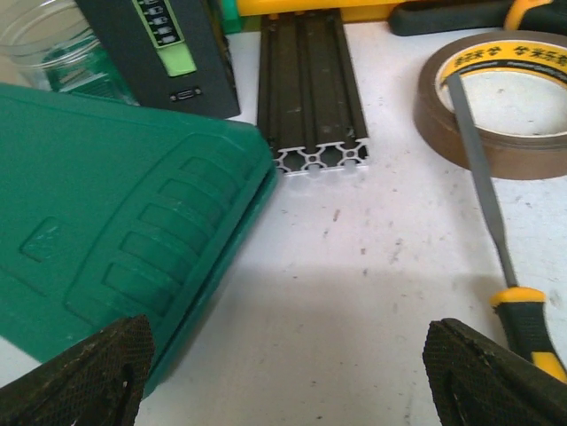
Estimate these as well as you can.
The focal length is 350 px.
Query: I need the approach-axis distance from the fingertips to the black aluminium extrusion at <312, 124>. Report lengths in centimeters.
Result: 12.0 cm more.
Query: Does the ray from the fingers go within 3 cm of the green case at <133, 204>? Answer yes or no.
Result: no
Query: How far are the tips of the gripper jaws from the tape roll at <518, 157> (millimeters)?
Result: Estimated at 136 mm.
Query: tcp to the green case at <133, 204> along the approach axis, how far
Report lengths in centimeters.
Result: Roughly 5.2 cm.
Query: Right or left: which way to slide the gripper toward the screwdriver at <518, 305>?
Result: The answer is right.
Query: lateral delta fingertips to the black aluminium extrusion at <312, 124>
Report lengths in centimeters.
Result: 1.1 cm to the right to line up with the black aluminium extrusion at <312, 124>.
